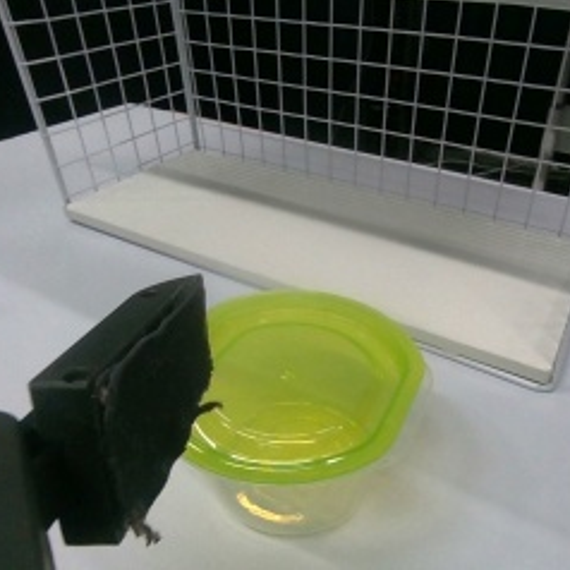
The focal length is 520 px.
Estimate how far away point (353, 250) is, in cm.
38.0
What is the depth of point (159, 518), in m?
0.219
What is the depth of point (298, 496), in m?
0.223
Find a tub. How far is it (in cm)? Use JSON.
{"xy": [302, 410], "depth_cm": 19.3}
